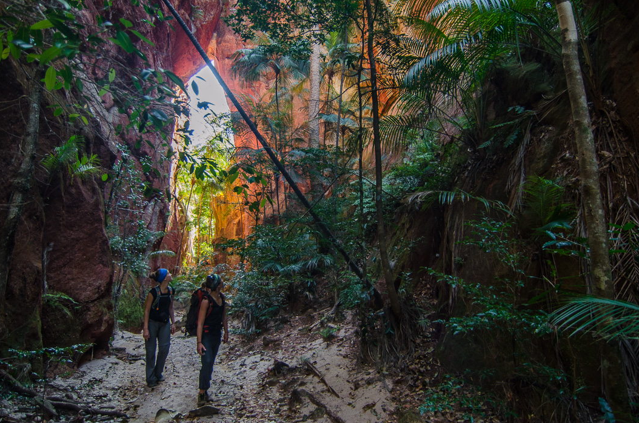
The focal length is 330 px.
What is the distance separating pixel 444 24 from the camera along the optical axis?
14.1 feet

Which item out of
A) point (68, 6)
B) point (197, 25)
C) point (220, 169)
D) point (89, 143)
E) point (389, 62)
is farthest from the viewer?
point (197, 25)

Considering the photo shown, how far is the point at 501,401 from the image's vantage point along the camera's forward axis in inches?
97.1

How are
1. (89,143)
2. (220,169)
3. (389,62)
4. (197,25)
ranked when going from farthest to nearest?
1. (197,25)
2. (89,143)
3. (389,62)
4. (220,169)

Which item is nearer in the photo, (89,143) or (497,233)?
(497,233)

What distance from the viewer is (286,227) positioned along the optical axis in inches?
265

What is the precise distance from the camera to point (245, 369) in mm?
5607

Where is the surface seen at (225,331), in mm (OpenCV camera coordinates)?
(-1292, 1647, 4473)

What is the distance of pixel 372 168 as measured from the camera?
11.1m

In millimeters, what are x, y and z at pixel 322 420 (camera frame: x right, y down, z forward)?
(34, 2341, 3664)

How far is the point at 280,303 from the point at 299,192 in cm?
398

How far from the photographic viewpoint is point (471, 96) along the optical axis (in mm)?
4929

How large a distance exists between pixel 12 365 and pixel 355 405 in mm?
3615

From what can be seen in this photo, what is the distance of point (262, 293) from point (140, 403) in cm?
401

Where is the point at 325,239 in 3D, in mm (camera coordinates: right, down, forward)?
(84, 429, 5083)

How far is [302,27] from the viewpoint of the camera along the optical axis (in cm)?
491

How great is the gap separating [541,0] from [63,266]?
7.46m

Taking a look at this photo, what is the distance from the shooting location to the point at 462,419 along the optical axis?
3014mm

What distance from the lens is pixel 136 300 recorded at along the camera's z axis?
29.6 ft

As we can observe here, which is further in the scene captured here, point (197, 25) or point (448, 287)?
point (197, 25)

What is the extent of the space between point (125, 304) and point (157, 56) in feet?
32.4

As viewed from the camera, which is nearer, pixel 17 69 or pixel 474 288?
pixel 474 288

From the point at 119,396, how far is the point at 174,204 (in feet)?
48.0
